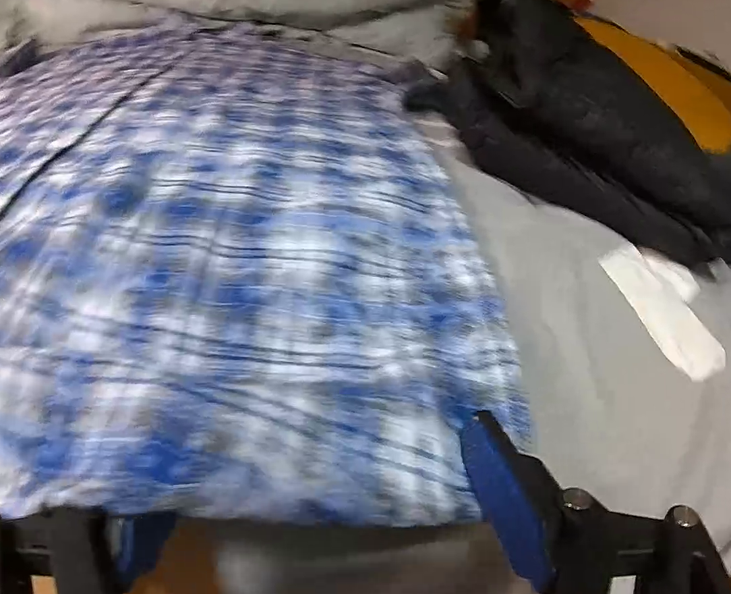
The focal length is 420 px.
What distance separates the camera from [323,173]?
0.778 feet

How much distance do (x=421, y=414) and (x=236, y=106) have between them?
0.302 metres

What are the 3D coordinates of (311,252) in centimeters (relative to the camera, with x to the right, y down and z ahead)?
(-2.4, -2.0, 17.8)

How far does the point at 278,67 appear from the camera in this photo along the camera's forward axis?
459 mm

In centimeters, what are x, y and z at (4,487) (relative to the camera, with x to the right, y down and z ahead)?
(-10.4, 5.5, 7.6)

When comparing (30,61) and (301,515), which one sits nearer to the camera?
(301,515)

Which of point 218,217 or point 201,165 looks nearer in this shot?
point 218,217

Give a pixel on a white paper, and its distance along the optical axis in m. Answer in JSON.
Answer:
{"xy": [667, 308], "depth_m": 0.223}

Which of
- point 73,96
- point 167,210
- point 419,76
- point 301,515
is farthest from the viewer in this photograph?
point 419,76

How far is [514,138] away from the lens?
0.267m

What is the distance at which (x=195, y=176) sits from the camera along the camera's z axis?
8.41 inches

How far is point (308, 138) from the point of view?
0.279 m

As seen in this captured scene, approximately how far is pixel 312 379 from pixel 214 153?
0.178 m

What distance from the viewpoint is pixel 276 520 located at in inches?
3.92

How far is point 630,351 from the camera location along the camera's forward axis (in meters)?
0.187

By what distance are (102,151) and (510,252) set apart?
0.267m

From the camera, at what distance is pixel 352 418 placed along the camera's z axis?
4.86 inches

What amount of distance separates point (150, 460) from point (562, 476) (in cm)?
14.2
